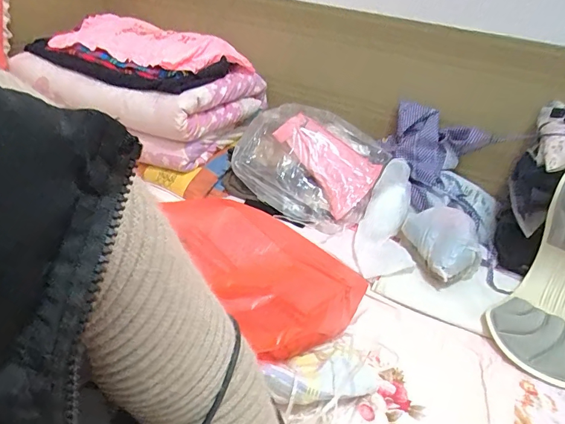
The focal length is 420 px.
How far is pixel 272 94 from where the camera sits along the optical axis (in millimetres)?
1542

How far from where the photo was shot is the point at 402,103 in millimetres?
1234

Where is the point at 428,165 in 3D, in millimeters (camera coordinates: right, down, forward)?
(394, -126, 1142)

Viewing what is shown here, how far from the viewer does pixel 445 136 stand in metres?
1.131

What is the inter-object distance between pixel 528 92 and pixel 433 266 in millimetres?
530

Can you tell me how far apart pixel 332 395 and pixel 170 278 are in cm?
47.1

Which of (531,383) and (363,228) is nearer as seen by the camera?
(531,383)

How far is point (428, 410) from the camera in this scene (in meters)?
0.681

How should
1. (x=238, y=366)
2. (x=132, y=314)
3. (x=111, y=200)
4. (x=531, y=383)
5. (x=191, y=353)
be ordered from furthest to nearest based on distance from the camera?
(x=531, y=383) → (x=238, y=366) → (x=191, y=353) → (x=132, y=314) → (x=111, y=200)

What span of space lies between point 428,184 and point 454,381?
54.2 cm

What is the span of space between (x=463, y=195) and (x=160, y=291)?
1004 millimetres

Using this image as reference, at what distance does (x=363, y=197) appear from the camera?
1.141 m

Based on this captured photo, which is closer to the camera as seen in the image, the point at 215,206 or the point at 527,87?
the point at 215,206

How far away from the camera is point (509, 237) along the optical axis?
985mm

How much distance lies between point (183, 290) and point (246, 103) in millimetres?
1148

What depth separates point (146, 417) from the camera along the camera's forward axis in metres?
0.296

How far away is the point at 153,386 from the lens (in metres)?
0.268

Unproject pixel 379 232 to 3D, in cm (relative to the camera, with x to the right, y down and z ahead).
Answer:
(24.5, 5.2, 106.3)

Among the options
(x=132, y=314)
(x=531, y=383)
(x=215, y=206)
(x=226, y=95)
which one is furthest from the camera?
(x=226, y=95)

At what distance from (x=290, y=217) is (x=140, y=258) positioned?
910 mm

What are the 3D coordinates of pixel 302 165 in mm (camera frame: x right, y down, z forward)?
(54, -127, 1162)

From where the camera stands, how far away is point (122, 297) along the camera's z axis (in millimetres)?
221
